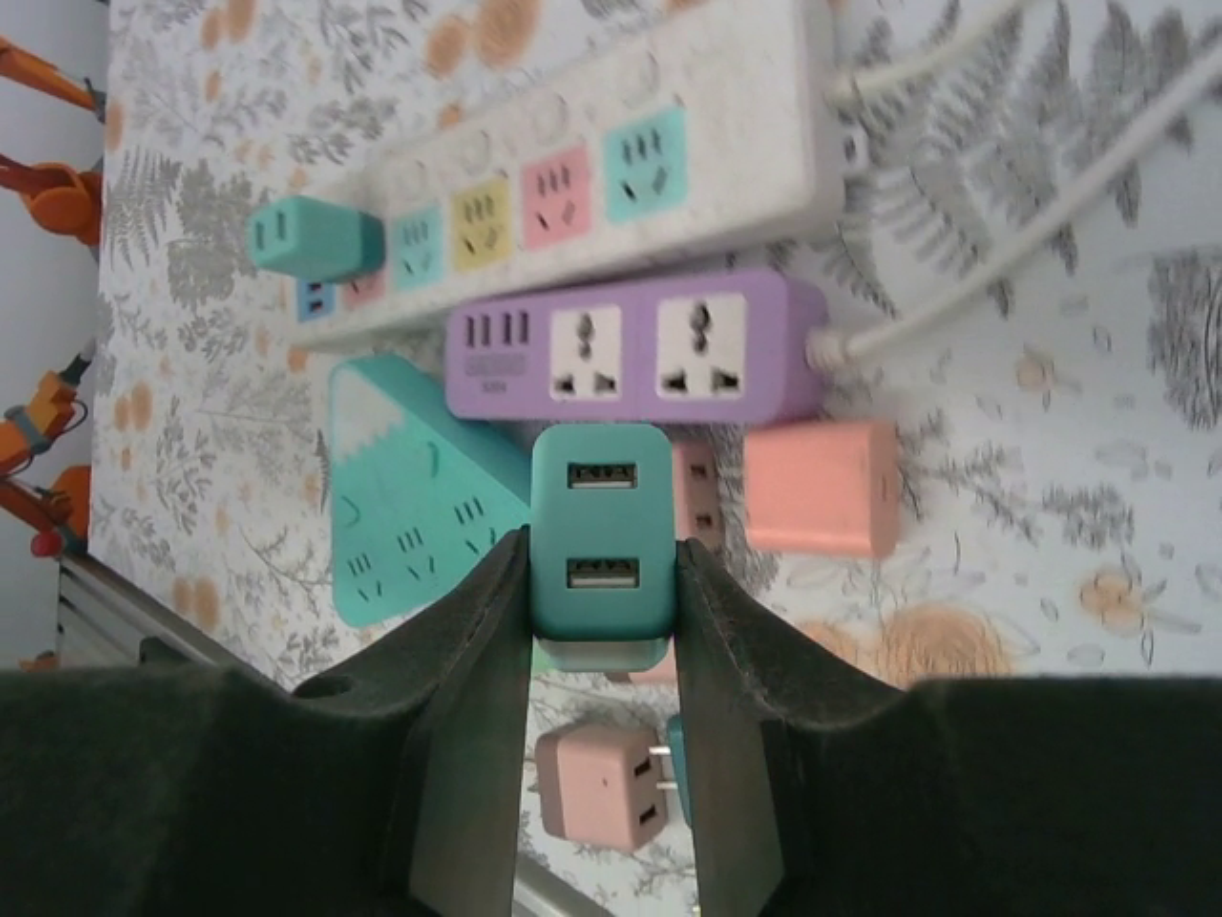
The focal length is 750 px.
From the camera's view, which side of the teal plug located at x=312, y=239 should you push, right or left, to slide it away from the white power strip?
Answer:
right
Suppose the robot is aiming for the white power strip but is positioned above the teal plug by mistake. To fix this, should it move left or right?
Answer:
right
